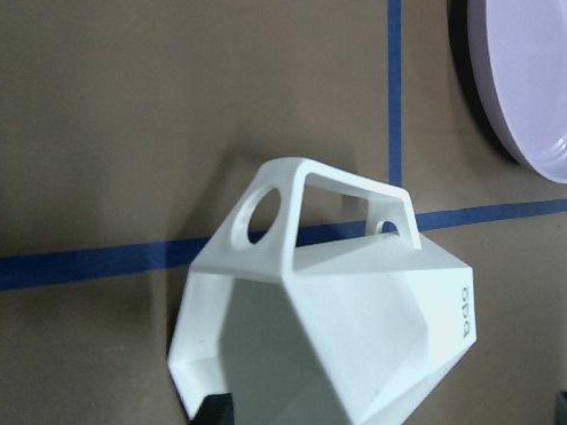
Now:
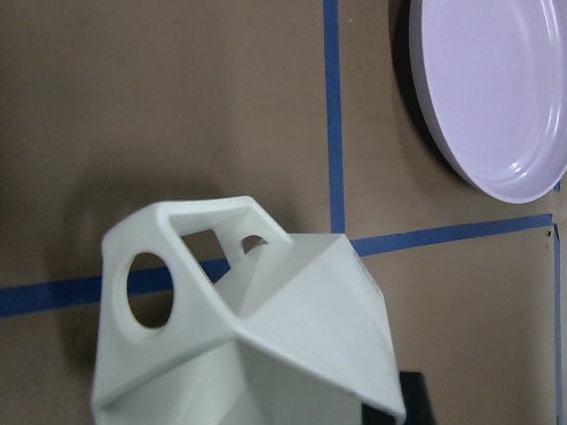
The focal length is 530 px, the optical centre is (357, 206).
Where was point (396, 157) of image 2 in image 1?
[450, 132]
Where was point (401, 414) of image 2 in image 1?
on the gripper
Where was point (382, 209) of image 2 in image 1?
[435, 184]
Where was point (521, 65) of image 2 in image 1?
[563, 46]
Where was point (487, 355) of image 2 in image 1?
[523, 337]
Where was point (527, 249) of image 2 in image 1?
[561, 231]
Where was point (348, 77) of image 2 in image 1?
[409, 47]
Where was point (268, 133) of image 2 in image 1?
[335, 100]
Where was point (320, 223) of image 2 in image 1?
hidden
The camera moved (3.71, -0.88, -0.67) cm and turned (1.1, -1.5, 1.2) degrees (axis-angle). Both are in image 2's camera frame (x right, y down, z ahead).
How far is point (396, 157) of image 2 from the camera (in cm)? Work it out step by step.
Same point in image 1: (450, 132)
Lens distortion: small
Without the rotation = (450, 132) rotated by (-1.1, 1.5, -1.2) degrees = (463, 140)
Shift in x = 463 - 396 = 67 px
Pixels from centre = 463 - 357 = 106 px
Depth = (focal length × move right - pixels from centre × move ahead) / shift = (530 × 3.71 - 106 × (-0.67)) / 67 = (1966.3 - (-71.02)) / 67 = 2037.32 / 67 = 30.4 cm
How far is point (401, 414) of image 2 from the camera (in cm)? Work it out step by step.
Same point in image 1: it moves with the camera, so can't triangulate
Estimated depth ≈ 13.7 cm
